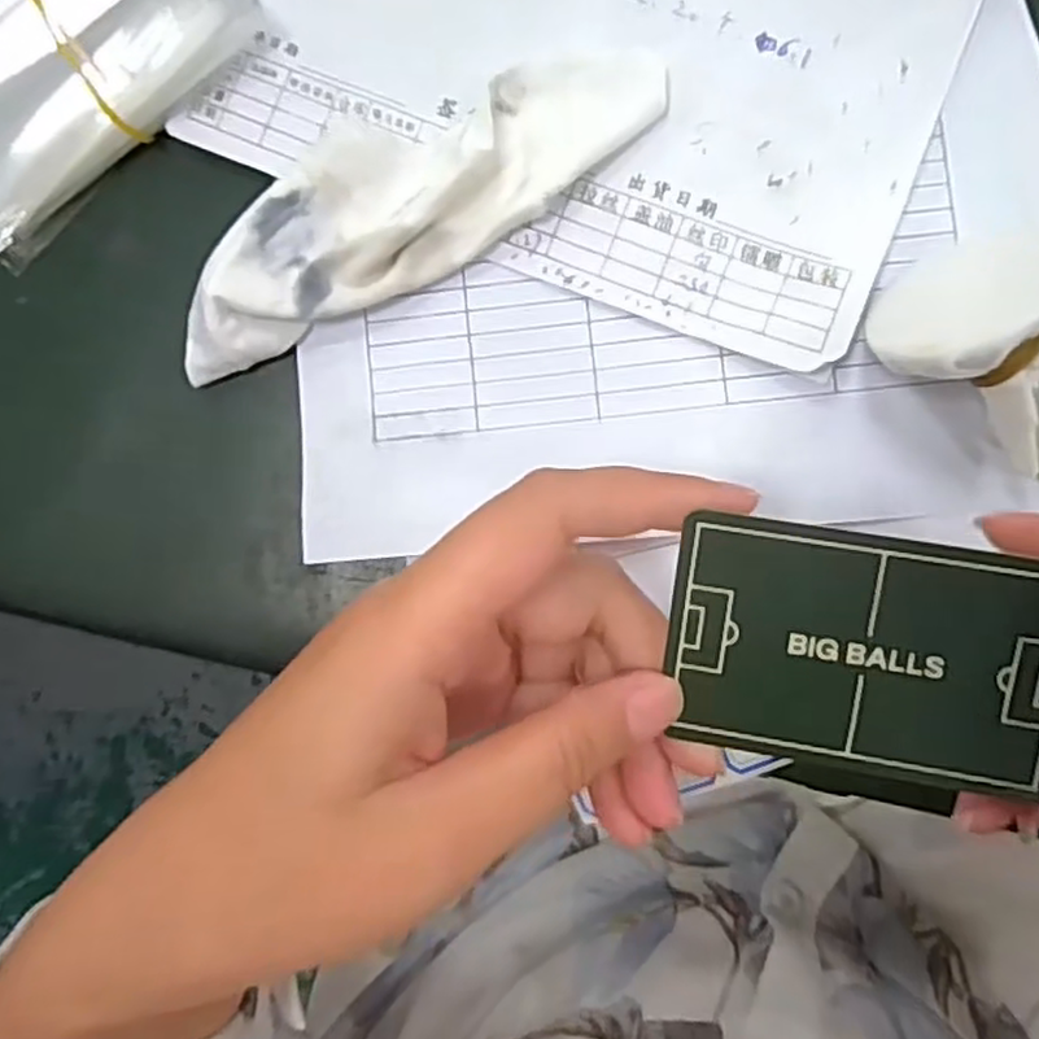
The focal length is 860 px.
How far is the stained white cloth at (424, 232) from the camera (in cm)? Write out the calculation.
Edges: (192, 299), (668, 76)
Actual span ≈ 15.0 cm
Apparent span = sqrt((668 - 192)^2 + (299 - 76)^2) = 526 px
Depth = focal length * actual span / apparent span = 860 * 15.0 / 526 = 24.5 cm
